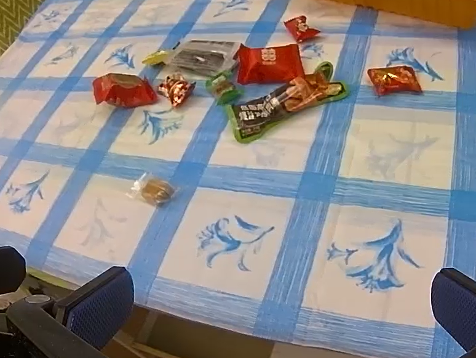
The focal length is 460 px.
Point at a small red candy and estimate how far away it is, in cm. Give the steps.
Location: (264, 64)
Edges: (239, 65), (301, 62)
Apparent size = sqrt((301 - 239)**2 + (65 - 62)**2) = 62 px
Real size ~ 6.3 cm
Distance = focal length * real size / apparent size = 460 * 6.3 / 62 = 46.7 cm
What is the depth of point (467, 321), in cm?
10.7
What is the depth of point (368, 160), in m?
0.38
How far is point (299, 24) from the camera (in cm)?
49.6
